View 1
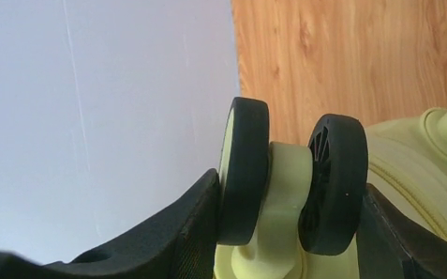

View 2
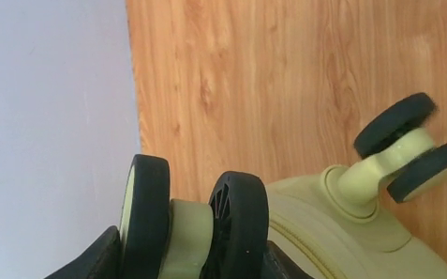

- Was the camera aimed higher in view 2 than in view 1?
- Yes.
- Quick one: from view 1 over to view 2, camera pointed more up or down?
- Up.
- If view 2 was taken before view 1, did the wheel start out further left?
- Yes.
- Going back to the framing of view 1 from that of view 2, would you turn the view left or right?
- Left.
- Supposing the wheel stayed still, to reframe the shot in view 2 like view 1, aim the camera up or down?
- Down.
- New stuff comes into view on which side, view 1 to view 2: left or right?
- Right.
